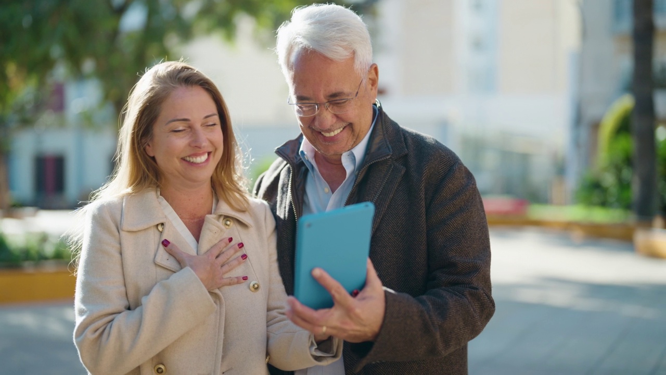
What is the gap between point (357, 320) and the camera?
1.97m

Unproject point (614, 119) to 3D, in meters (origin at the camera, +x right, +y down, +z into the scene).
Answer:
(6.97, -1.70, 17.45)

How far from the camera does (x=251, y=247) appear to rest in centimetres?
256

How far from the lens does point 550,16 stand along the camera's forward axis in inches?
1491

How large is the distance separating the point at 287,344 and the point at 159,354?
1.41 ft

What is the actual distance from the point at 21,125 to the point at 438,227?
2266 cm

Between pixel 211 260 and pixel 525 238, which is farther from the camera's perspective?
pixel 525 238

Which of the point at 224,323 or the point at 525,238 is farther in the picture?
the point at 525,238

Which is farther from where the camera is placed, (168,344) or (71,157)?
(71,157)

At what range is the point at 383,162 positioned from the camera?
2510 mm

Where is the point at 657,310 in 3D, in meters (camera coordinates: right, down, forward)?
(3.54, 1.34, 7.68)

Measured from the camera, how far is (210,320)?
239 centimetres

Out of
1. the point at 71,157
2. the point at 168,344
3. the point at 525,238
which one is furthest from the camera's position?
the point at 71,157

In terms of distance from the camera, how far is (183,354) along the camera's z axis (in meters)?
2.35

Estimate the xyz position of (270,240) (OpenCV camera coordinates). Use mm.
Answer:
(-234, 201, 2650)

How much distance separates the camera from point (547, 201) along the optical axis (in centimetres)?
2711

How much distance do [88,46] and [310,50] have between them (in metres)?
7.47

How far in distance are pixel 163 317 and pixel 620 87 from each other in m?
25.1

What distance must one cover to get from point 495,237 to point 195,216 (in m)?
14.5

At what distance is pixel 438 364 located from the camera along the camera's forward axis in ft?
7.97

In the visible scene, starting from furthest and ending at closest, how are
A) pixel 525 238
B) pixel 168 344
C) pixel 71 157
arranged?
pixel 71 157, pixel 525 238, pixel 168 344

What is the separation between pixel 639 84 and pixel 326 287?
524 inches

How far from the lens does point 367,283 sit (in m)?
2.01
